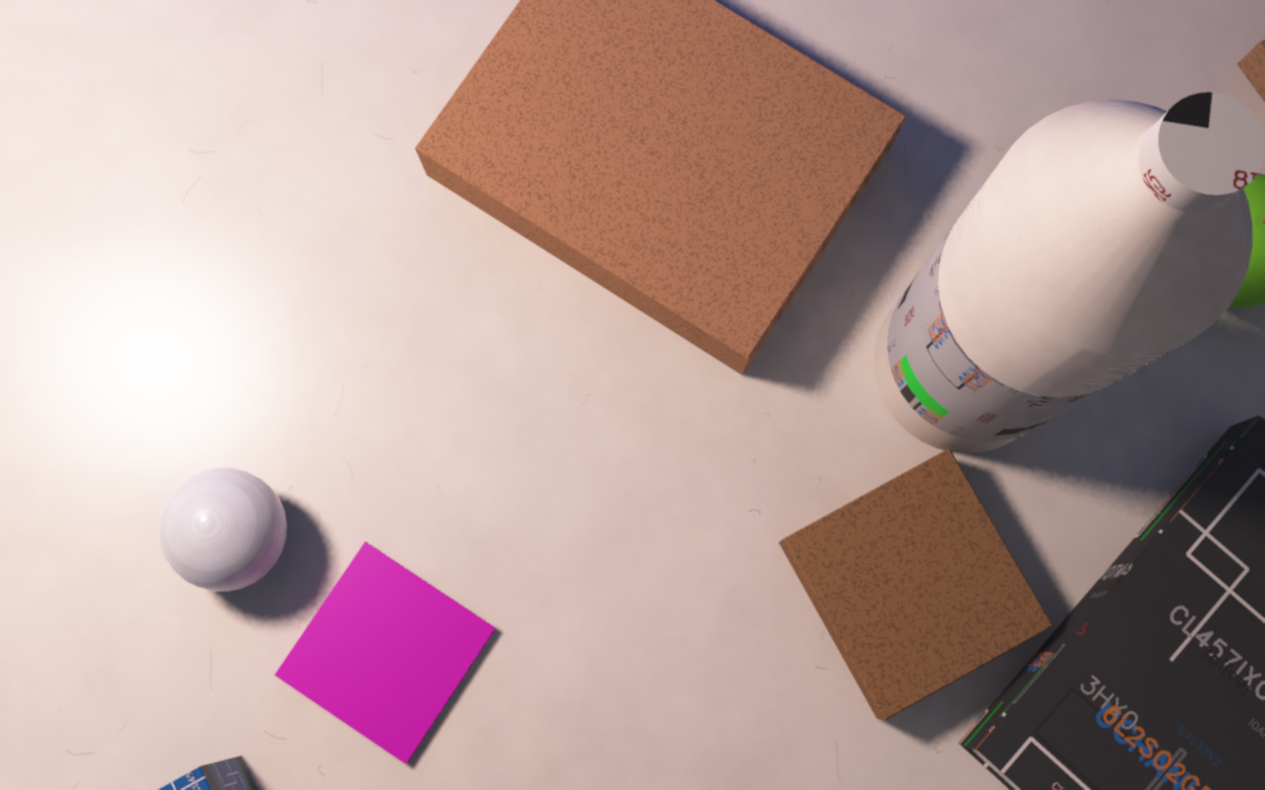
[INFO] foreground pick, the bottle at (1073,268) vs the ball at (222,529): the bottle
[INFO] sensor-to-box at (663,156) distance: 0.685 meters
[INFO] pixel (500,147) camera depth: 0.686 meters
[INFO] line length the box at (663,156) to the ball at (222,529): 0.264 meters
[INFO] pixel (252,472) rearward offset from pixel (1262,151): 0.298 meters
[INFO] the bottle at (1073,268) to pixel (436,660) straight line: 0.361 meters
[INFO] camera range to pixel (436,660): 0.679 meters
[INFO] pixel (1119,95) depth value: 0.733 meters
